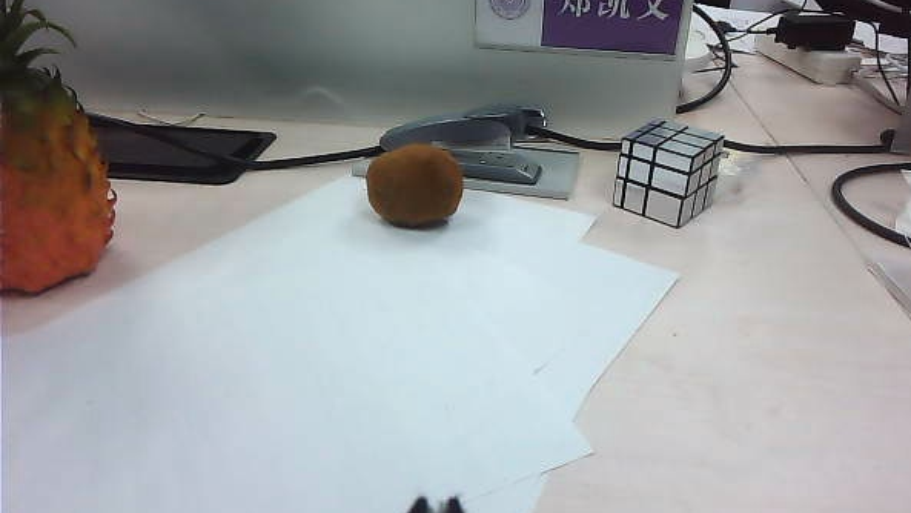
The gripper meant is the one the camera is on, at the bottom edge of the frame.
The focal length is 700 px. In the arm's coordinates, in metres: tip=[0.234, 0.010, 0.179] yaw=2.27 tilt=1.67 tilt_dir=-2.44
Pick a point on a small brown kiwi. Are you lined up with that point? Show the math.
Small brown kiwi: at (417, 188)
Spot straight below the gripper: below the image
Offset right in the image ≈ -0.054 m
Offset up in the image ≈ 0.377 m
Image right, in the arm's axes = (cos(yaw), sin(yaw)) = (cos(2.27), sin(2.27)) = (-0.644, 0.765)
Image up, in the arm's axes = (-sin(yaw), cos(yaw)) = (-0.765, -0.644)
Move = offset right × image right + offset up × image up = -0.054 × (-0.644, 0.765) + 0.377 × (-0.765, -0.644) = (-0.254, -0.284) m
New position = tip + move = (0.234, 0.010) + (-0.254, -0.284) = (-0.020, -0.274) m
Length of the move = √((-0.254)² + (-0.284)²) = 0.381 m
Lined up (within 0.02 m)? 0.381 ≥ 0.02, so no
